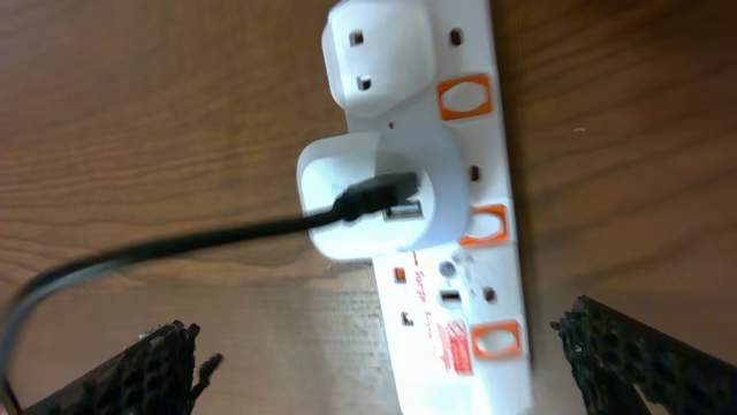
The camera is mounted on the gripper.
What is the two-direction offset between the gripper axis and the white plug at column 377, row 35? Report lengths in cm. 0.4 cm right / 7.1 cm up
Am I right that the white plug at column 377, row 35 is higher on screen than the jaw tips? yes
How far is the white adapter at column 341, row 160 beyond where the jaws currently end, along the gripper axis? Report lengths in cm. approximately 6.0 cm
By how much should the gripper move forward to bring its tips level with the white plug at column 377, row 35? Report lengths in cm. approximately 9.5 cm
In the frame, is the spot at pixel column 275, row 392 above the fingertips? no
